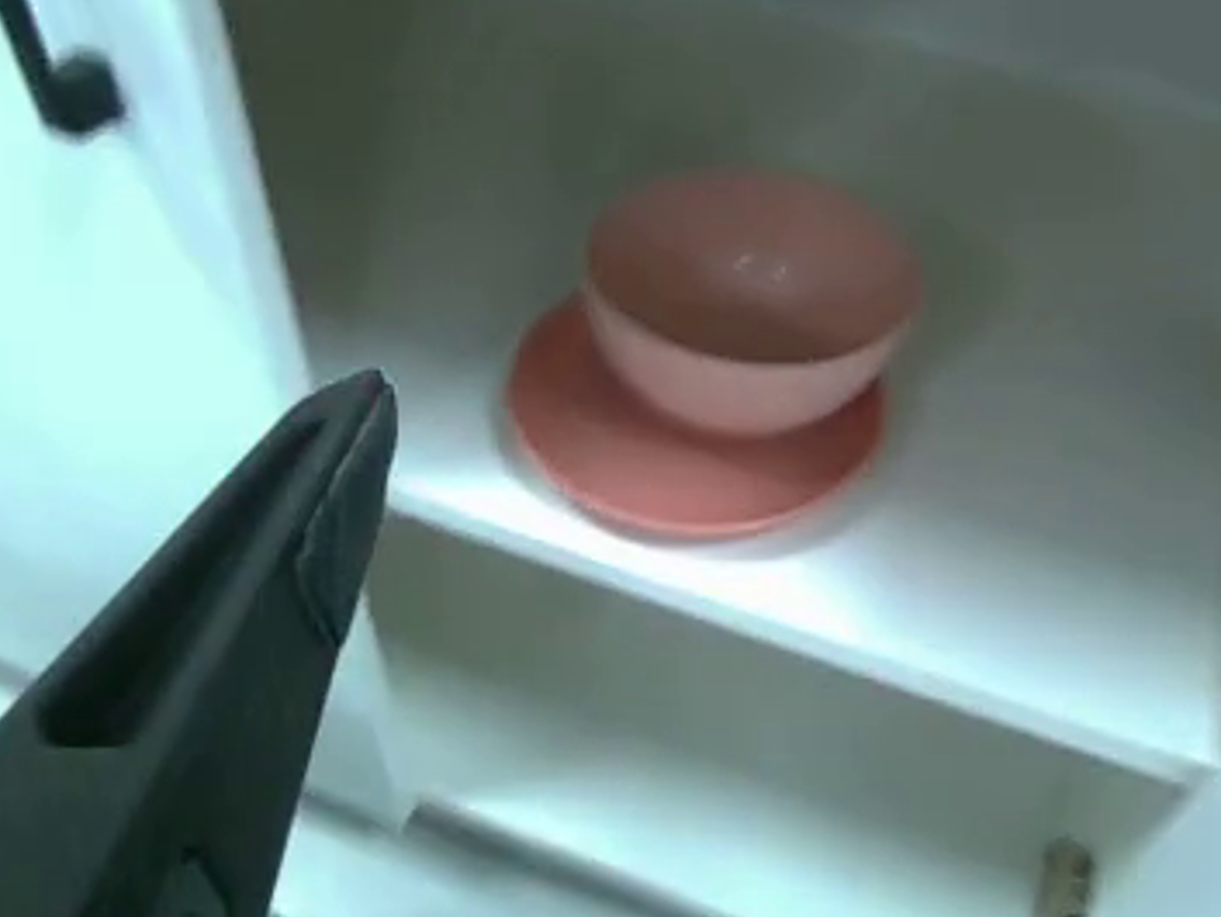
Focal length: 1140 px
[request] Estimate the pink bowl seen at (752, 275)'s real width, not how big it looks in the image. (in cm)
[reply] 13.3 centimeters
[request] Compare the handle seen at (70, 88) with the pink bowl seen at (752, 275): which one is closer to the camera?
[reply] the handle
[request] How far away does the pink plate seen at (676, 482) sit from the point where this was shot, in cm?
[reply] 45.6 centimeters
